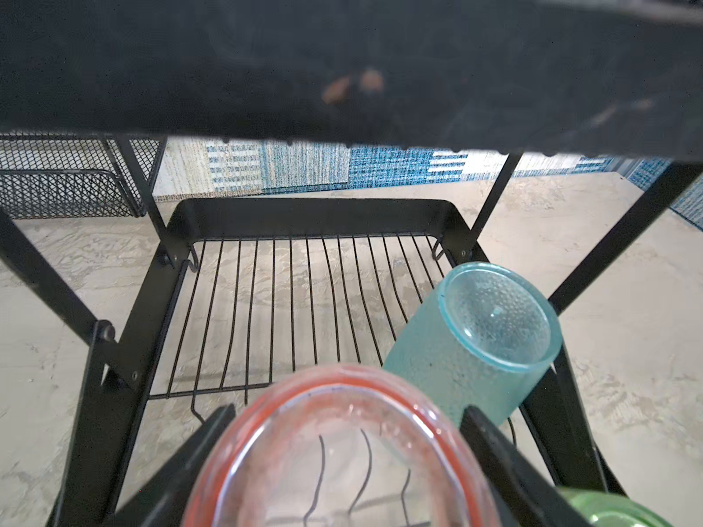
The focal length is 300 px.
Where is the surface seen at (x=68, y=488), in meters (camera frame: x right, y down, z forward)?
(-0.126, 0.094, 0.132)

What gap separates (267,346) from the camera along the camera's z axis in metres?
0.251

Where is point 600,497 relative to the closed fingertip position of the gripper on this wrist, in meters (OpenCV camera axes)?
(0.103, 0.040, 0.028)

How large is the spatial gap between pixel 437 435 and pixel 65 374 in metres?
0.298

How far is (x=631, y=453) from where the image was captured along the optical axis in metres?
0.247

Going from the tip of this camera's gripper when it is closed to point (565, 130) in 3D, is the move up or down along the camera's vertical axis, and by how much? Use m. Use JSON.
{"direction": "up", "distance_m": 0.066}

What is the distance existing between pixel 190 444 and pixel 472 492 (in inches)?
2.54

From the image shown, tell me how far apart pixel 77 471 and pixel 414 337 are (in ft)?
0.575

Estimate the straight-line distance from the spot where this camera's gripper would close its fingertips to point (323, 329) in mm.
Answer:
177

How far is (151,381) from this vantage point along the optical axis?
0.209m

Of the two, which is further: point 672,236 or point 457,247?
point 672,236

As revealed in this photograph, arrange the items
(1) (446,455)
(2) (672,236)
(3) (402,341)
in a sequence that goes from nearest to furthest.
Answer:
(1) (446,455) → (3) (402,341) → (2) (672,236)

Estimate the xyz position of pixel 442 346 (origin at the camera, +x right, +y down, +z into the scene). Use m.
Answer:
(0.044, 0.037, 0.144)

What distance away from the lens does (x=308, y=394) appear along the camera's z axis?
7.1 centimetres

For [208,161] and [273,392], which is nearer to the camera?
[273,392]

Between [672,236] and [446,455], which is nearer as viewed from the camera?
[446,455]

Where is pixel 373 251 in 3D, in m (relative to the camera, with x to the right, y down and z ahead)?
(0.024, -0.014, 0.346)

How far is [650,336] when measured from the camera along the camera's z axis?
0.326 m

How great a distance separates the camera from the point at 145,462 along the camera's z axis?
20.3 cm

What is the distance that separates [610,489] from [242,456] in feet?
0.697

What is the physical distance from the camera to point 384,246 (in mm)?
348

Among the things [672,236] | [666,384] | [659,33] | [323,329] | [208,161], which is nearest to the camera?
[659,33]

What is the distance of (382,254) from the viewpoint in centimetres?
34.6

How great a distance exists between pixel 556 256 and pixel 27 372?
557 millimetres

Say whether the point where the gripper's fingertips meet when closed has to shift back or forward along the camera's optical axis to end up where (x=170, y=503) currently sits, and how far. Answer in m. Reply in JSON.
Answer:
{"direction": "back", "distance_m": 0.036}

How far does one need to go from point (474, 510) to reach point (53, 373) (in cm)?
31.2

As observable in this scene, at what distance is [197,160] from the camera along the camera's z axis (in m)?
0.378
